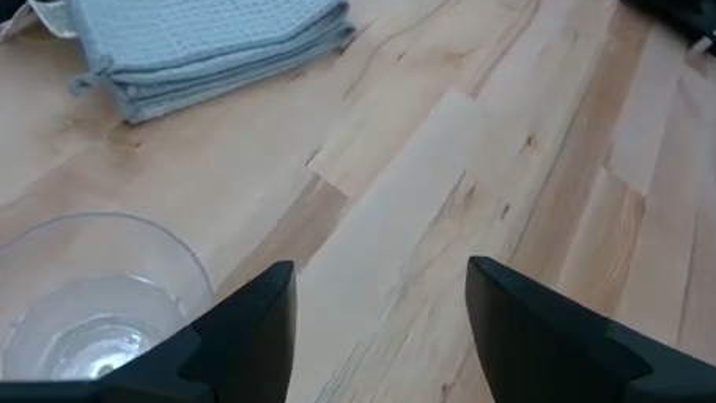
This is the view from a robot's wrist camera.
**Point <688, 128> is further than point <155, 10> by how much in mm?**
183 mm

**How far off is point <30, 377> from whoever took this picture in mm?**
205 mm

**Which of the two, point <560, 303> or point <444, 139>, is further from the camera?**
point <444, 139>

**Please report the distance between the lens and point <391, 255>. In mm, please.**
299 mm

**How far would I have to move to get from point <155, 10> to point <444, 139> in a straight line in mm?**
209 mm

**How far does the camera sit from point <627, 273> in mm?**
359 mm

